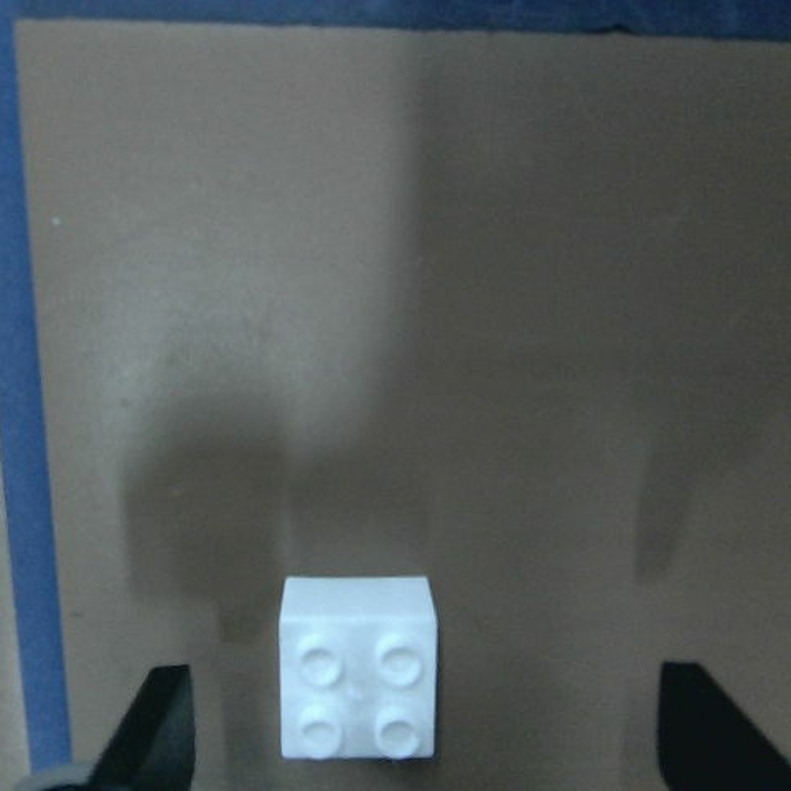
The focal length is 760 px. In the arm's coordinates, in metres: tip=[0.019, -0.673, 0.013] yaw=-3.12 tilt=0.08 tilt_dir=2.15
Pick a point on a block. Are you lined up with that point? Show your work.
Block: pixel (358, 689)
Going straight down, the gripper lands at: (429, 672)
Gap right in the picture: about -0.015 m
Gap up in the picture: about -0.005 m
Picture right, in the arm's axes = (cos(yaw), sin(yaw)) = (cos(-3.12), sin(-3.12)) = (-1.000, -0.022)
Picture up, in the arm's axes = (-sin(yaw), cos(yaw)) = (0.022, -1.000)
Move = gap right * picture right + gap up * picture up = -0.015 * (-1.000, -0.022) + (-0.005) * (0.022, -1.000) = (0.015, 0.005) m
Goal = tip + move = (0.019, -0.673) + (0.015, 0.005) = (0.034, -0.668) m
Distance to move = sqrt(0.015^2 + 0.005^2) = 0.016 m
Lined up (within 0.02 m)? 0.016 < 0.02, so yes
